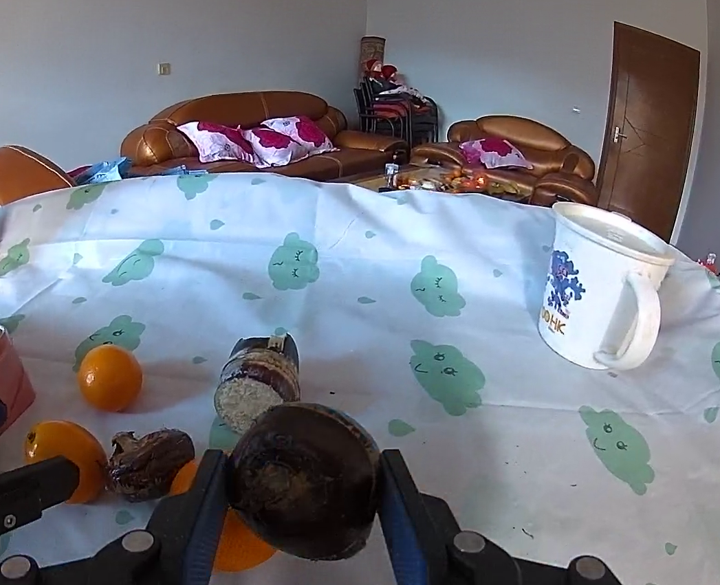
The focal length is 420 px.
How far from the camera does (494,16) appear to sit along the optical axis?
3.330 m

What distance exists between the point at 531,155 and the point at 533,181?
414 millimetres

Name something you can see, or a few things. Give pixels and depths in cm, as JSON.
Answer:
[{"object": "dark round fruit", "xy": [305, 491], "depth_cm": 9.5}, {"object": "tablecloth", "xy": [501, 463], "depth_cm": 18.7}]

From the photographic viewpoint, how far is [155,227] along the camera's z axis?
0.368m

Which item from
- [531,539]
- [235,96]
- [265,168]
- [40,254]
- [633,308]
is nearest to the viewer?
[531,539]

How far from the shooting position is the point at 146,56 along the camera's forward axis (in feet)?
7.381

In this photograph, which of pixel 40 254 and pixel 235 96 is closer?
pixel 40 254

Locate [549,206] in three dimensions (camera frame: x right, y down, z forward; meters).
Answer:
(1.355, -0.638, 2.759)

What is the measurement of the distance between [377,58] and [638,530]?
4.721m

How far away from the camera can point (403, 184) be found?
1.944 meters

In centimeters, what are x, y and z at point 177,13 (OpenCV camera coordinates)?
(-116.4, -203.0, 229.6)

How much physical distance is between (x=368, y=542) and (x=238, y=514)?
0.069 meters

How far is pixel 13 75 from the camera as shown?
1541mm

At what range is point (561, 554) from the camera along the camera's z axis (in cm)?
14.2

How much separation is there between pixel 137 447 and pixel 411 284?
0.253 meters

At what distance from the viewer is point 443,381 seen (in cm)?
23.7

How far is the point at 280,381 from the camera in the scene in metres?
0.185

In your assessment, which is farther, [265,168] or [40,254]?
[265,168]
